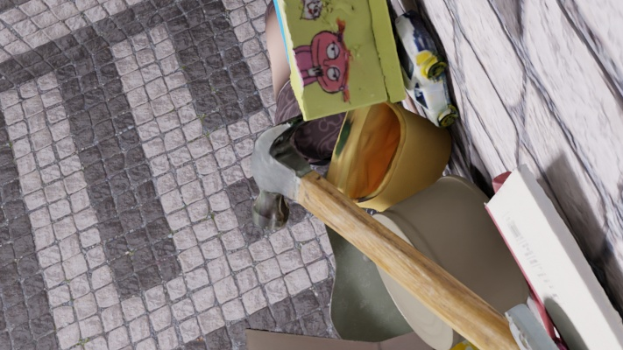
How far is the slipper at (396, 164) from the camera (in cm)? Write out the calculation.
Opposite edges: (342, 125), (442, 176)
True size across the view ~ 10.3 cm
Size in pixels = sqrt((442 - 342)**2 + (176 - 125)**2) = 112 px
Focal length ~ 800 px
Depth = focal length * true size / size in pixels = 800 * 10.3 / 112 = 73.6 cm
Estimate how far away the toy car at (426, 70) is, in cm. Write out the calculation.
Opposite edges: (412, 11), (439, 126)
True size across the view ~ 8.9 cm
Size in pixels = sqrt((439 - 412)**2 + (126 - 11)**2) = 118 px
Depth = focal length * true size / size in pixels = 800 * 8.9 / 118 = 60.3 cm
